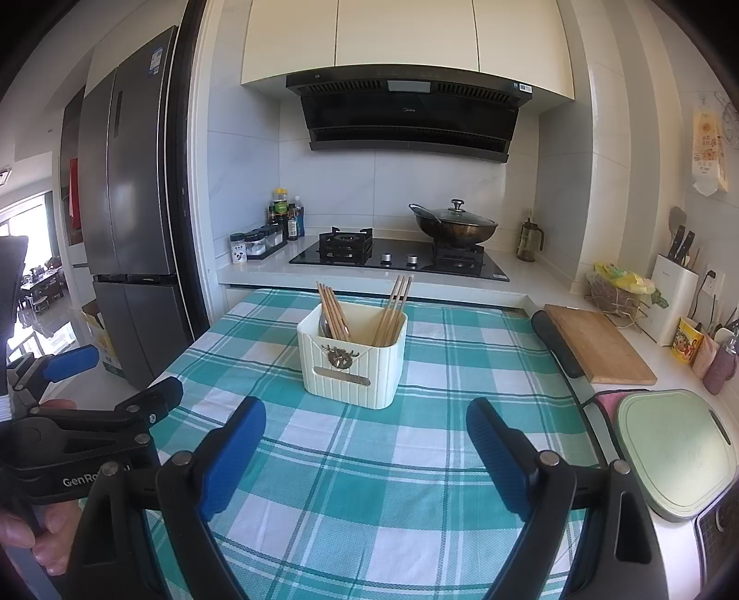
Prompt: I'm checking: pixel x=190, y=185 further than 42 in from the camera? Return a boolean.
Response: false

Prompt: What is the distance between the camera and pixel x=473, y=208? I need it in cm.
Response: roughly 119.2 cm

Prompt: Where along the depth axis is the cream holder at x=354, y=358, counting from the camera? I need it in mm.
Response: roughly 415 mm

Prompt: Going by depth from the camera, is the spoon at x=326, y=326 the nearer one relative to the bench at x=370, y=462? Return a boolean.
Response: false

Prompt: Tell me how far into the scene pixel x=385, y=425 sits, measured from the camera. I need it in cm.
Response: roughly 42.6 cm

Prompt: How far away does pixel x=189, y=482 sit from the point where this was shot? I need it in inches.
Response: roughly 2.6 in

